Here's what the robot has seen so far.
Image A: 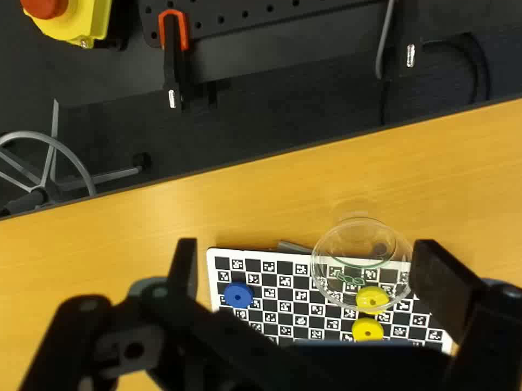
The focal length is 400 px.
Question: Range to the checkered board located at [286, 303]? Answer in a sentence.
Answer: The distance between the camera and the checkered board located at [286, 303] comes out to 51.7 cm.

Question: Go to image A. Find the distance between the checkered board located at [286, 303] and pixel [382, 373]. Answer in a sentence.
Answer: The Euclidean distance from the checkered board located at [286, 303] to pixel [382, 373] measures 44.1 cm.

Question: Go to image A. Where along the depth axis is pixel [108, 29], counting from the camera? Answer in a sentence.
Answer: Pixel [108, 29] is at a depth of 42.3 cm.

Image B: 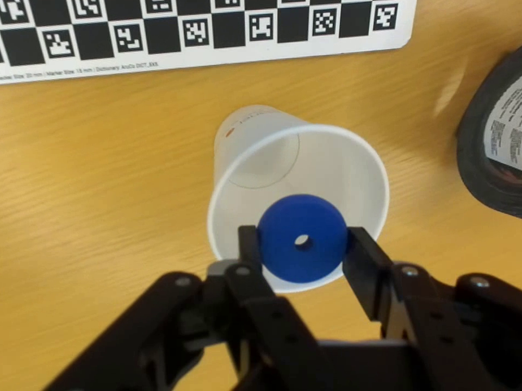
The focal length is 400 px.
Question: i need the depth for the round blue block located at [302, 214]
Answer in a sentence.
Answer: From the lens, the round blue block located at [302, 214] is about 16.3 cm away.

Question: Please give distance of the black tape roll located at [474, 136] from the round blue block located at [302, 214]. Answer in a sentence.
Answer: The direct distance between the black tape roll located at [474, 136] and the round blue block located at [302, 214] works out to 18.9 cm.

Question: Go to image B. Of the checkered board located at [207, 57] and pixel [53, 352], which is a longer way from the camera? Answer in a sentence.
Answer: Of the checkered board located at [207, 57] and pixel [53, 352], the camera is farther from pixel [53, 352].

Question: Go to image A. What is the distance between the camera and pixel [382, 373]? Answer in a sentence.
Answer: The distance between the camera and pixel [382, 373] comes out to 8.8 cm.

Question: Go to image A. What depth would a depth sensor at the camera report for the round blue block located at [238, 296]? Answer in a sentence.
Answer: The distance between the camera and the round blue block located at [238, 296] comes out to 52.0 cm.

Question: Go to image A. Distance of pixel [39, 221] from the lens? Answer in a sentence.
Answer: Pixel [39, 221] is at a depth of 56.9 cm.

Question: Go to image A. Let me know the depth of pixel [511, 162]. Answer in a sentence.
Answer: Seen from the camera, pixel [511, 162] lies at a depth of 42.8 cm.

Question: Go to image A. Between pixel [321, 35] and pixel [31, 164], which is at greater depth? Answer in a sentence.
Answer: Comparing pixel [31, 164] and pixel [321, 35], the more distant object is pixel [31, 164].

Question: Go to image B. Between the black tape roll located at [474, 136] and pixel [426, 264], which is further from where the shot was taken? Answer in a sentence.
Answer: Of the pair pixel [426, 264] and the black tape roll located at [474, 136], the one farther out is pixel [426, 264].

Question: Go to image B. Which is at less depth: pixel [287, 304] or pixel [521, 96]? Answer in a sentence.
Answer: Weighing pixel [287, 304] against pixel [521, 96] for camera distance, the nearer is pixel [287, 304].

